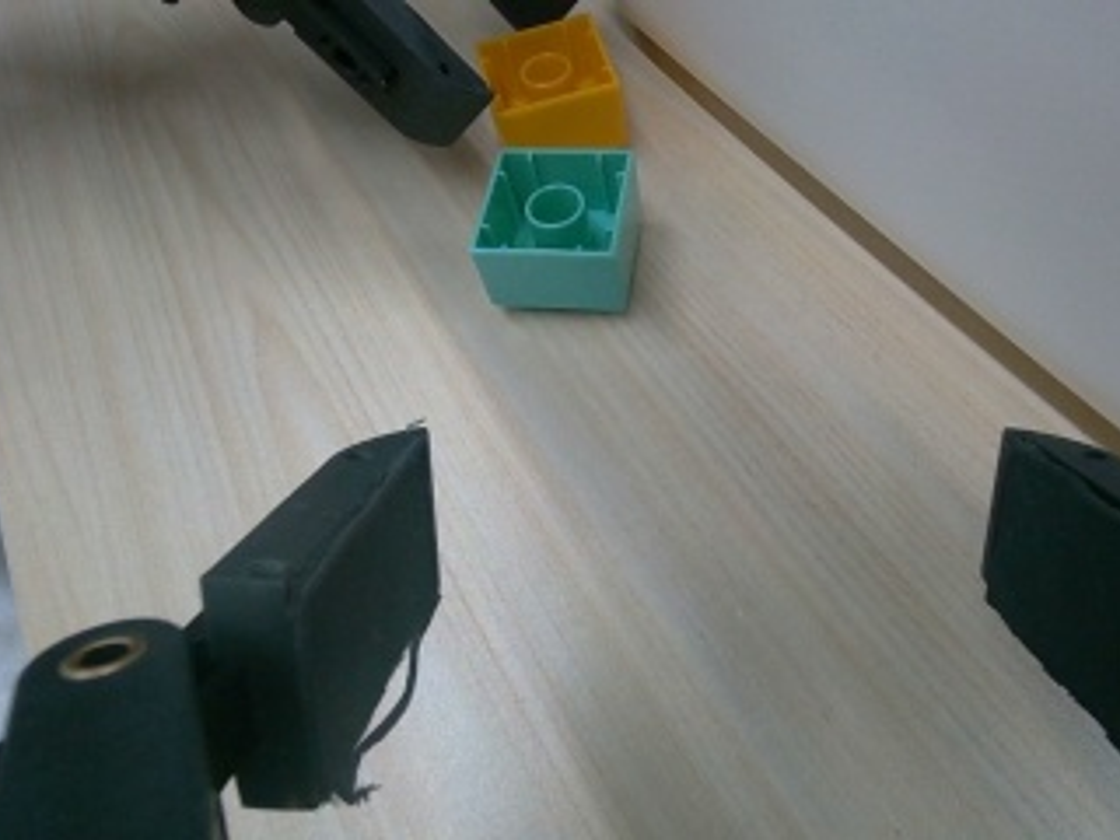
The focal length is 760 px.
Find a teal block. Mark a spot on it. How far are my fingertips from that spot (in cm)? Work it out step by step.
Where the fingertips would meet: pixel (702, 463), depth ≈ 11.2 cm
Teal block: pixel (554, 250), depth ≈ 15.8 cm
Forward = object depth - fingertip depth = 15.8 - 11.2 = 4.6 cm
Right of the fingertips ≈ -2.7 cm
Down from the fingertips ≈ -4.2 cm
Total distance = sqrt(forward^2 + right^2 + down^2) = sqrt(4.6^2 + (-2.7)^2 + (-4.2)^2) = 6.8 cm
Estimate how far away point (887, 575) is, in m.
0.14
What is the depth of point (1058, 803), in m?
0.12
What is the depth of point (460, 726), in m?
0.13
